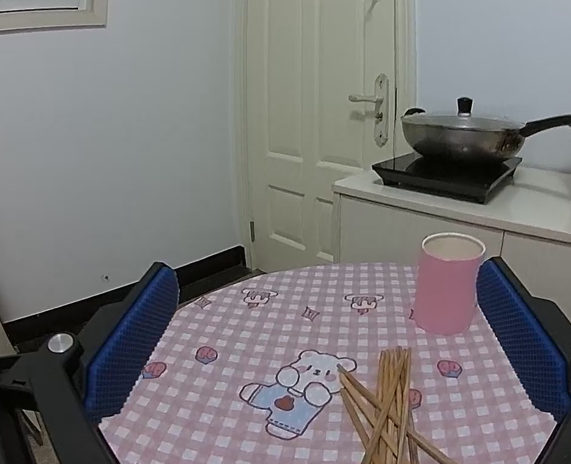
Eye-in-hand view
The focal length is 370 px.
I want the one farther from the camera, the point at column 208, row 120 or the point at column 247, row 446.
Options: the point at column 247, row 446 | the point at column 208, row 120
the point at column 208, row 120
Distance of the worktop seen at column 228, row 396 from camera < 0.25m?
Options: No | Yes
No
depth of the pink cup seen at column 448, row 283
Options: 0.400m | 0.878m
0.400m
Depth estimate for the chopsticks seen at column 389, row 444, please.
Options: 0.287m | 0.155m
0.287m
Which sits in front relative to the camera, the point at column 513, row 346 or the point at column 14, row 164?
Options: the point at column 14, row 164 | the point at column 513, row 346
the point at column 513, row 346
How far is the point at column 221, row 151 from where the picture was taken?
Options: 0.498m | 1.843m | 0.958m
1.843m
